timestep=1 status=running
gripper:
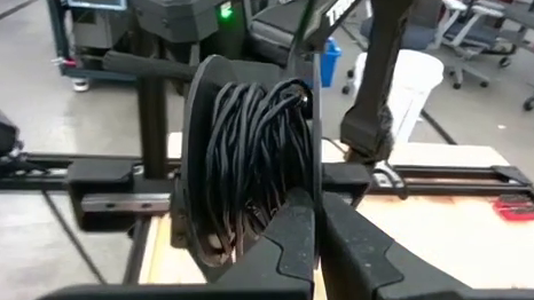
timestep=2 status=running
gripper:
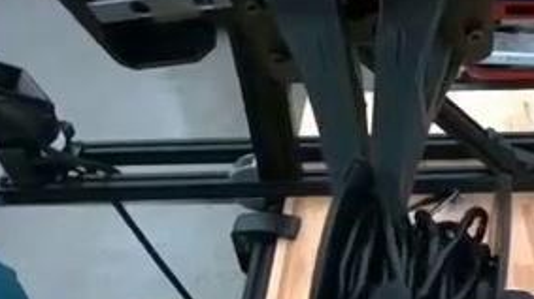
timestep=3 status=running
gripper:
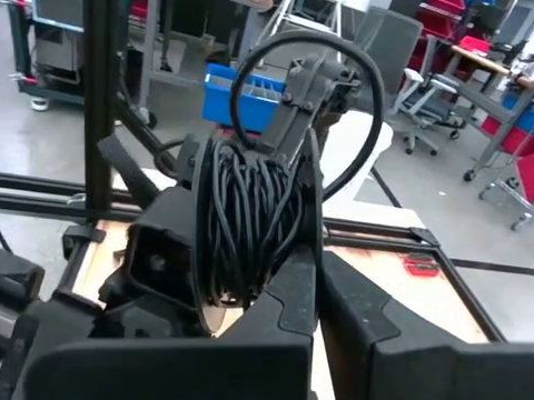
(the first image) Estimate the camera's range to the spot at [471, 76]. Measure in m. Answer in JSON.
{"result_m": 3.67}
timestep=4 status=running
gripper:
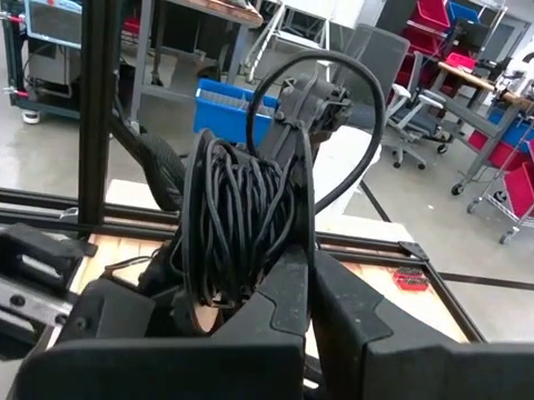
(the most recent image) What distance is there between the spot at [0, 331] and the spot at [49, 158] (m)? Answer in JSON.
{"result_m": 2.26}
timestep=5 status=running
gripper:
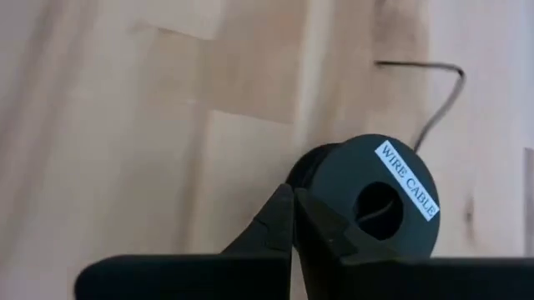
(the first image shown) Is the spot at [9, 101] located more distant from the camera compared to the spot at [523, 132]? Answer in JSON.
{"result": false}
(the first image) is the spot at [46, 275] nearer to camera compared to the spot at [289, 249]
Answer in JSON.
{"result": false}
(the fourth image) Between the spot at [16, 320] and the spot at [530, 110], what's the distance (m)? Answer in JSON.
{"result_m": 3.78}
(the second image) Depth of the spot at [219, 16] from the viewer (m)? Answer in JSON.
{"result_m": 0.19}
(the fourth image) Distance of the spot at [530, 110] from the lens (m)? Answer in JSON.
{"result_m": 3.00}
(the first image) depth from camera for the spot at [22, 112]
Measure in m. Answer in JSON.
{"result_m": 2.18}
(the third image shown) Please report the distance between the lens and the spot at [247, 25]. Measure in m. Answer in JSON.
{"result_m": 2.26}
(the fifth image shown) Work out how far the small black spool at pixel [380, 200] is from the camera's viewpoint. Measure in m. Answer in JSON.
{"result_m": 0.12}
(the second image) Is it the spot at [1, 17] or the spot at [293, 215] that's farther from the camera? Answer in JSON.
{"result": "spot at [1, 17]"}
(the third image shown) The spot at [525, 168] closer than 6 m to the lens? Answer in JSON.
{"result": true}
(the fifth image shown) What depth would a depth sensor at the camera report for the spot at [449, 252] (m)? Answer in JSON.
{"result_m": 0.16}
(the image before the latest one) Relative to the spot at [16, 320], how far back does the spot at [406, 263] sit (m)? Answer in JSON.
{"result_m": 0.67}
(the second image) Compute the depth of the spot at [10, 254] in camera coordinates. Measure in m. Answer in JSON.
{"result_m": 1.77}
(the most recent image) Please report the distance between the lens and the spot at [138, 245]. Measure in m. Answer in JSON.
{"result_m": 0.12}
